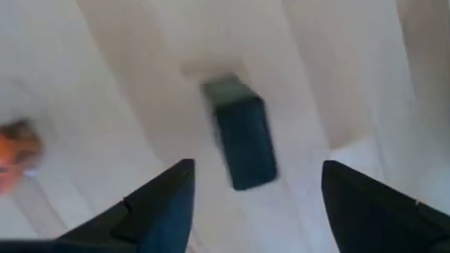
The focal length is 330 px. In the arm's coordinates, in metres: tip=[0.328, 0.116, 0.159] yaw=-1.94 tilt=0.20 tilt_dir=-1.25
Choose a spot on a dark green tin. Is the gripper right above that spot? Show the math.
Dark green tin: pixel (240, 133)
Where the gripper would land: (227, 116)
Error right in the picture ~ 0.008 m
Error up in the picture ~ -0.011 m
Picture right, in the arm's axes = (cos(yaw), sin(yaw)) = (cos(-1.94), sin(-1.94)) = (-0.361, -0.933)
Picture up, in the arm's axes = (-sin(yaw), cos(yaw)) = (0.933, -0.361)
Move = error right * picture right + error up * picture up = 0.008 * (-0.361, -0.933) + (-0.011) * (0.933, -0.361) = (-0.013, -0.003) m
Target = tip + move = (0.328, 0.116) + (-0.013, -0.003) = (0.315, 0.113) m
Length of the move = sqrt((-0.013)**2 + (-0.003)**2) = 0.013 m
Lined up (within 0.02 m)? 0.013 < 0.02, so yes
